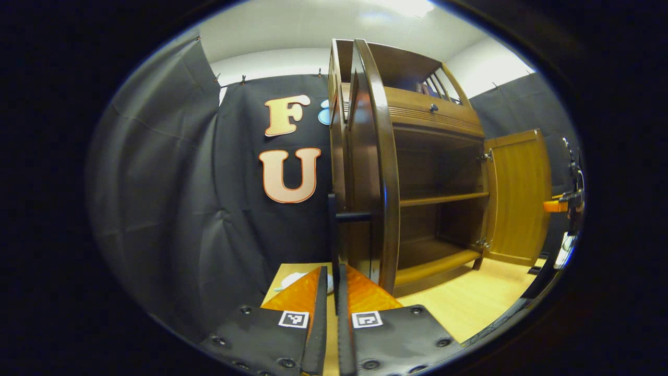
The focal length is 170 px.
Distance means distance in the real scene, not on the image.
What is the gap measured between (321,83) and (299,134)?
41.2cm

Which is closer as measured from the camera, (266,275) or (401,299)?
(401,299)

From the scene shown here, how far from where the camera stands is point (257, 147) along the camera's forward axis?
80.9 cm

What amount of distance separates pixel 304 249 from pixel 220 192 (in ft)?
1.882

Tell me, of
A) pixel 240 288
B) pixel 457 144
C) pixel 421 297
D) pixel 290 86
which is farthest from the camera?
pixel 290 86

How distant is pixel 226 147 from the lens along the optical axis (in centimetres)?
75.7

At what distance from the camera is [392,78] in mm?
715

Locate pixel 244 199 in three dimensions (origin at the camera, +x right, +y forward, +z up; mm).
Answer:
(-483, 821, -55)

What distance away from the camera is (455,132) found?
1.347 ft

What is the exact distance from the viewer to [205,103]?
606 millimetres

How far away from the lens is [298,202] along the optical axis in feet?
2.699

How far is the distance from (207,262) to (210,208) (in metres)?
0.298

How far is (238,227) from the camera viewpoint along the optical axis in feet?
2.574

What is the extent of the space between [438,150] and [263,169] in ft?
2.810

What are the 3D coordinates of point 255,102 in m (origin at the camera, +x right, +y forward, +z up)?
(-0.471, 0.804, 0.604)

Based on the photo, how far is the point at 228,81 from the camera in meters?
0.784

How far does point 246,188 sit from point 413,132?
2.725ft

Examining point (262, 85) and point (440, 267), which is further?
point (262, 85)

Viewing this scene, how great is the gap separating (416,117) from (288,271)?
850mm

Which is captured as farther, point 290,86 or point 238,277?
point 290,86

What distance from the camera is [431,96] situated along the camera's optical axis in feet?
1.344

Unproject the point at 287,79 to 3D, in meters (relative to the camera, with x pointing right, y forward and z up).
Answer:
(-0.289, 0.817, 0.808)

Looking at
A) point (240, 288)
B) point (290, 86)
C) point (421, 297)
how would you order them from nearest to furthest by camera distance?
point (421, 297)
point (240, 288)
point (290, 86)
